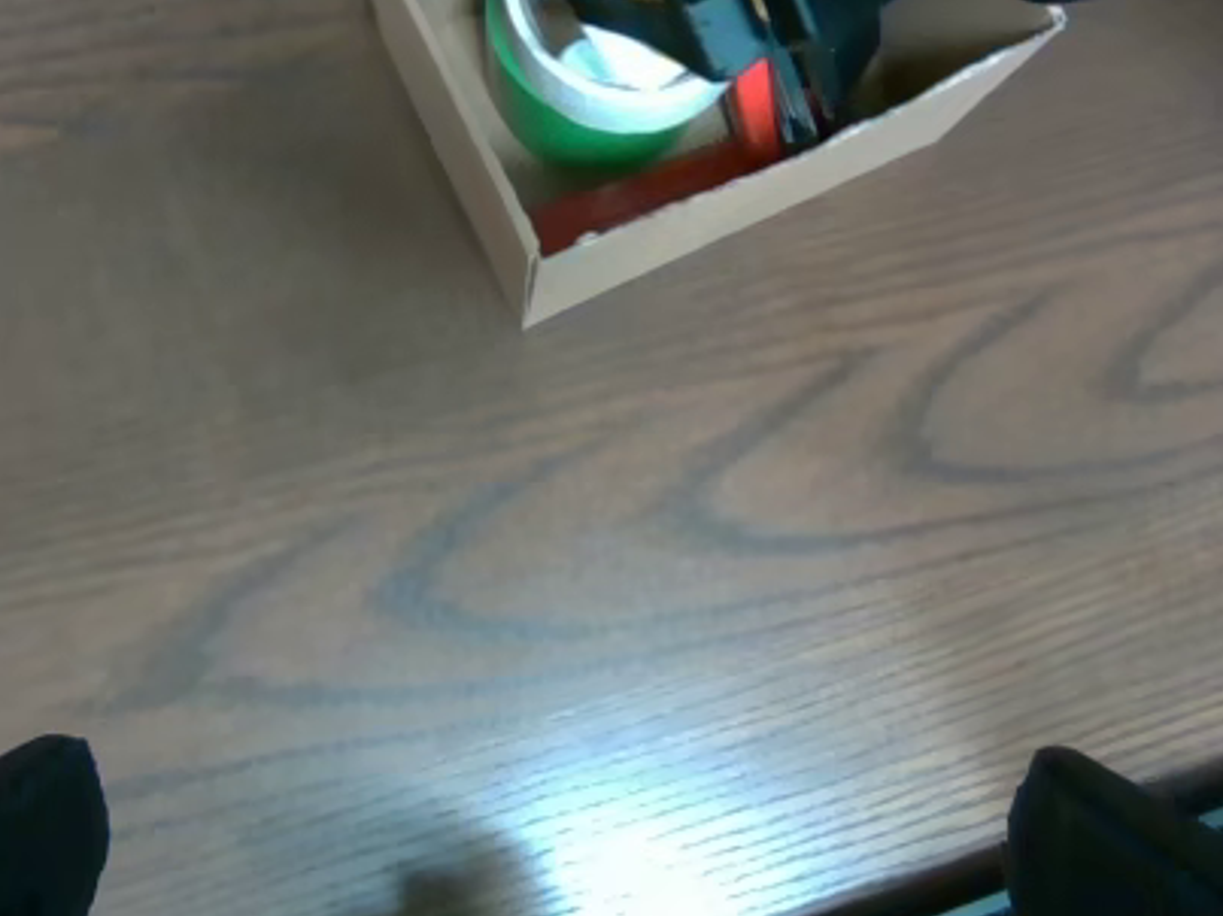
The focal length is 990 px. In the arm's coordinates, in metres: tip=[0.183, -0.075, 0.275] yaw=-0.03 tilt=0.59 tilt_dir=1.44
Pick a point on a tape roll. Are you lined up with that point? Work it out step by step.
Tape roll: at (587, 122)
Where the gripper would land: (496, 633)
Error right in the image: about 0.027 m
Error up in the image: about 0.178 m
Image right, in the arm's axes = (cos(yaw), sin(yaw)) = (cos(-0.03), sin(-0.03)) = (1.000, -0.030)
Image up, in the arm's axes = (-sin(yaw), cos(yaw)) = (0.030, 1.000)
Move = error right * image right + error up * image up = 0.027 * (1.000, -0.030) + 0.178 * (0.030, 1.000) = (0.032, 0.177) m
New position = tip + move = (0.183, -0.075) + (0.032, 0.177) = (0.215, 0.102) m
Length of the move = sqrt(0.032^2 + 0.177^2) = 0.180 m
Lined up (within 0.02 m)? 0.180 >= 0.02, so no
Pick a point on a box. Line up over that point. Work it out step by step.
Box: at (963, 31)
Where the gripper would land: (496, 633)
Error right in the image: about 0.163 m
Error up in the image: about 0.220 m
Image right, in the arm's axes = (cos(yaw), sin(yaw)) = (cos(-0.03), sin(-0.03)) = (1.000, -0.030)
Image up, in the arm's axes = (-sin(yaw), cos(yaw)) = (0.030, 1.000)
Move = error right * image right + error up * image up = 0.163 * (1.000, -0.030) + 0.220 * (0.030, 1.000) = (0.170, 0.215) m
New position = tip + move = (0.183, -0.075) + (0.170, 0.215) = (0.353, 0.140) m
Length of the move = sqrt(0.170^2 + 0.215^2) = 0.274 m
Lined up before moving (within 0.02 m)? 0.274 >= 0.02, so no
